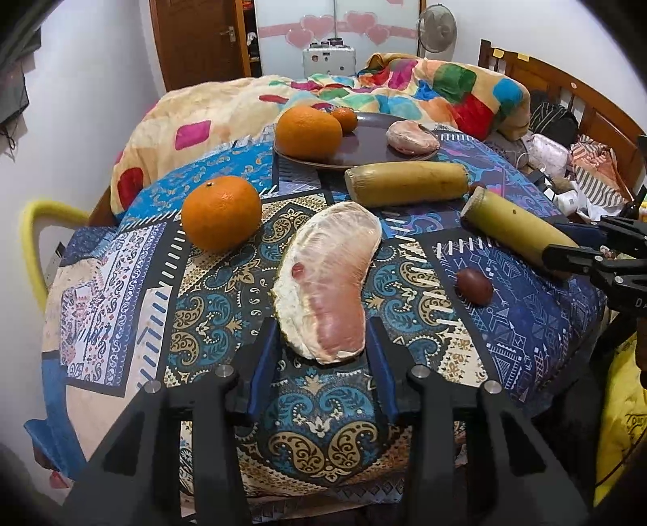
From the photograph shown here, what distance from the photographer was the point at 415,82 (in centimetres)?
65.2

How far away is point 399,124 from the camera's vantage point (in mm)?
257

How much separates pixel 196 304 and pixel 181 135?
0.512m

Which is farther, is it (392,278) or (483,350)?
(392,278)

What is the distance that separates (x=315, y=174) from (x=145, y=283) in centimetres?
18.5

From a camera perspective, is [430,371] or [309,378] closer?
[430,371]

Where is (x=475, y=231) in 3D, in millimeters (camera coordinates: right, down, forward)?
(121, -24, 173)

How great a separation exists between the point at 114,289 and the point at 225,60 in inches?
101.52

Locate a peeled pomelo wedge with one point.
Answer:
[329, 284]

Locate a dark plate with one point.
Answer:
[363,147]

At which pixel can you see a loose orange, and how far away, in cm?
(220, 212), 15.3 cm

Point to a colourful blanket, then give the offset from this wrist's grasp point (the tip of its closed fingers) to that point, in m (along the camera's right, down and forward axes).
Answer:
[424, 90], offset (0.320, -0.579, 0.476)

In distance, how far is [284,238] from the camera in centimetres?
18.1

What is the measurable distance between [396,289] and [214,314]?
112mm

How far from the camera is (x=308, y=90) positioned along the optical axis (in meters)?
0.747

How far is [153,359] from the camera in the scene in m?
0.119

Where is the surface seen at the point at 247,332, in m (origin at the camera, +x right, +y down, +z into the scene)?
(-0.043, 0.040, 0.131)

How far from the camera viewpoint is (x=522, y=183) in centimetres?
22.7

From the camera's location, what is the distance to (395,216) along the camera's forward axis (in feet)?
0.621

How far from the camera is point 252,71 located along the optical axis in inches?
58.69

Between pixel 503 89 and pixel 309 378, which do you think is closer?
pixel 309 378
